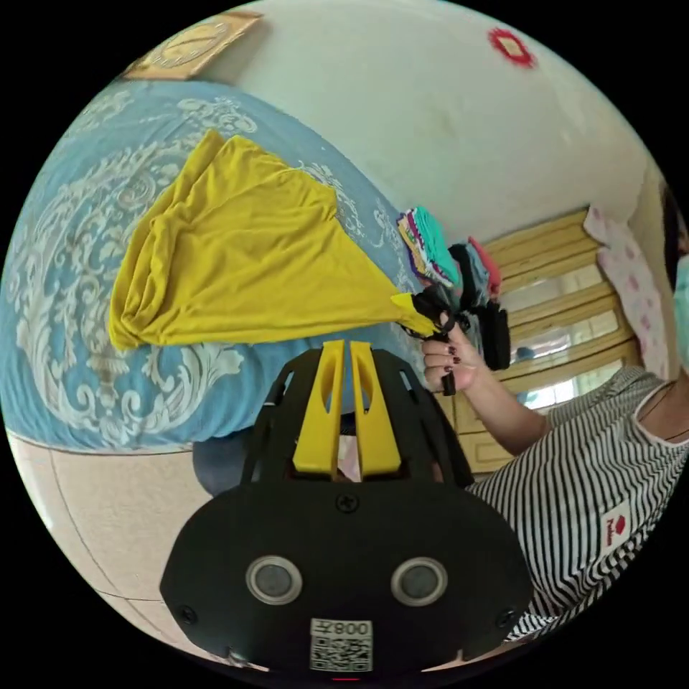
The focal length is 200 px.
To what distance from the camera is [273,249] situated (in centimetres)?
40.3

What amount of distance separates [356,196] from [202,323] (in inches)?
41.76

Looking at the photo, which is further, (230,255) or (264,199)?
(264,199)

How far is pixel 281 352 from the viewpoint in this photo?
0.372m

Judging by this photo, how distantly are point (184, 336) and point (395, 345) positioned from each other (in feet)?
2.182

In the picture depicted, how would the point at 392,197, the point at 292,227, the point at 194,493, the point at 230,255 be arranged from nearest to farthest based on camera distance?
1. the point at 230,255
2. the point at 292,227
3. the point at 194,493
4. the point at 392,197

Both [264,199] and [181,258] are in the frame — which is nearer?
[181,258]

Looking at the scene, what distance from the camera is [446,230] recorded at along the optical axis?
1.773m

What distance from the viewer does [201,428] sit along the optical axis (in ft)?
0.808

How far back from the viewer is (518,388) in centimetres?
178.9

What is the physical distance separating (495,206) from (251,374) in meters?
2.489

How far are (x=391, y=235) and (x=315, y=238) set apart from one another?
2.722ft

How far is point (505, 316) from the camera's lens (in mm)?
1402

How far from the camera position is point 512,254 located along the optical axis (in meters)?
1.736

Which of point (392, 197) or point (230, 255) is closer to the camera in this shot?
point (230, 255)

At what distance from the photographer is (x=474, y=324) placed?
1.626 meters

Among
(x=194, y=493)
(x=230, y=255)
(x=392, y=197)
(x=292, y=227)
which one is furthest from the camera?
(x=392, y=197)

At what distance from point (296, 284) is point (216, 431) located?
33.8cm

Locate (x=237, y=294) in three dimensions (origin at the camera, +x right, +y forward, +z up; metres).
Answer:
(-0.187, 0.311, 0.096)

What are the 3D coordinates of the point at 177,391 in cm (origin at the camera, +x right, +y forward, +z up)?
(-23.6, 22.0, -5.8)

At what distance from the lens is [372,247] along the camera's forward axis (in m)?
0.864

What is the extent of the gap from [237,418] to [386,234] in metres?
1.199

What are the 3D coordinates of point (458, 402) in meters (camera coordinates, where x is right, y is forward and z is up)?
(1.390, 2.199, -0.639)
